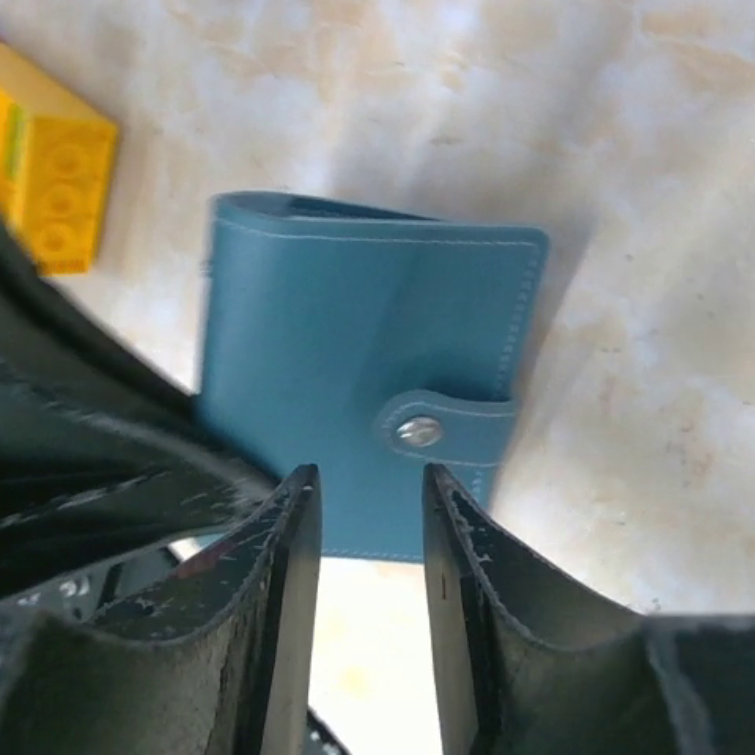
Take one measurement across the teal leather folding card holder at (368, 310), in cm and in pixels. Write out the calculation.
Real span ~ 7.9 cm
Opposite edges: (202, 360), (515, 402)
Apparent span = sqrt((515 - 202)**2 + (402 - 360)**2) = 316 px
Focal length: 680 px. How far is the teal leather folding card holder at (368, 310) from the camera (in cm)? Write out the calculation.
Distance from the camera = focal length * real span / apparent span = 680 * 7.9 / 316 = 17.0 cm
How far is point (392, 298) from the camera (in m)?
0.15
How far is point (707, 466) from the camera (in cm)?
16.0
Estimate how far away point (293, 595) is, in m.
0.10
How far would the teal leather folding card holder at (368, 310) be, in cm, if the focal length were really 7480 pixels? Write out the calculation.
Distance from the camera = focal length * real span / apparent span = 7480 * 7.9 / 316 = 187.0 cm
